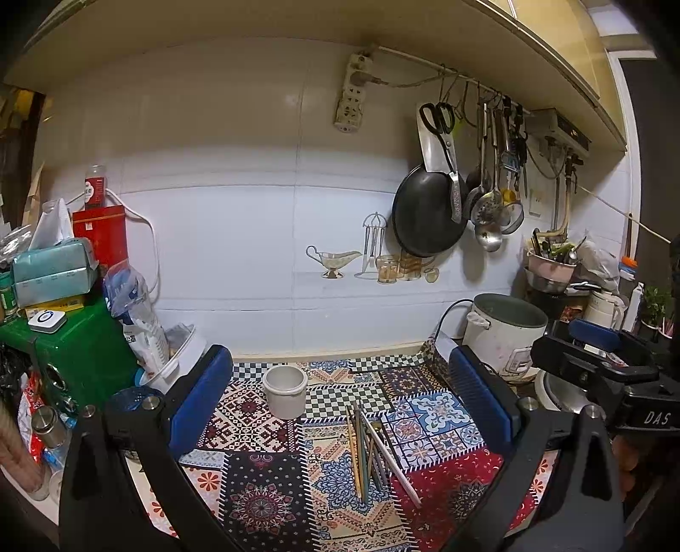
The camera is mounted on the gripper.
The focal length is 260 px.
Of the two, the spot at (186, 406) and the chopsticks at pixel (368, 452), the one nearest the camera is the spot at (186, 406).
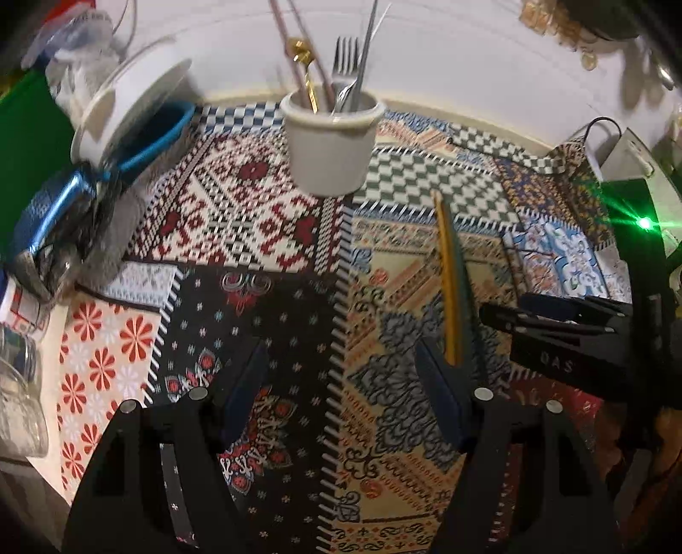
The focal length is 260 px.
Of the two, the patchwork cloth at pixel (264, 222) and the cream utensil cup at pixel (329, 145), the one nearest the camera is the cream utensil cup.
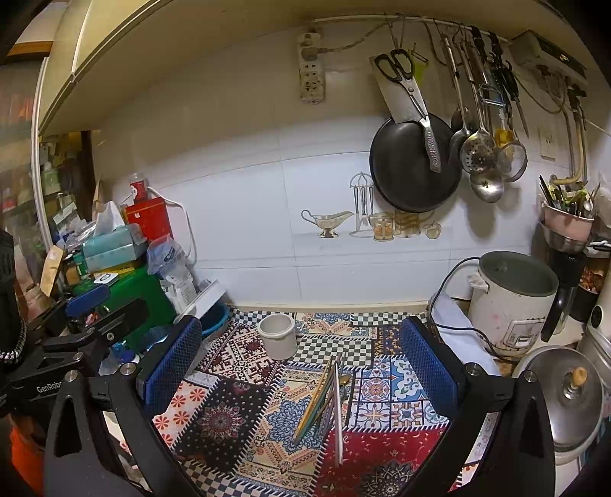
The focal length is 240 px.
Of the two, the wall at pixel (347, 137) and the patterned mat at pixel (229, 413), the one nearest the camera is the patterned mat.
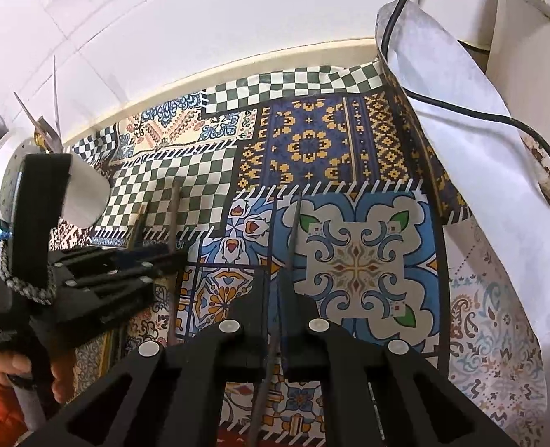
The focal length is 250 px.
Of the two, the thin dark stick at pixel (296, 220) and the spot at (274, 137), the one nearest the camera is the thin dark stick at pixel (296, 220).
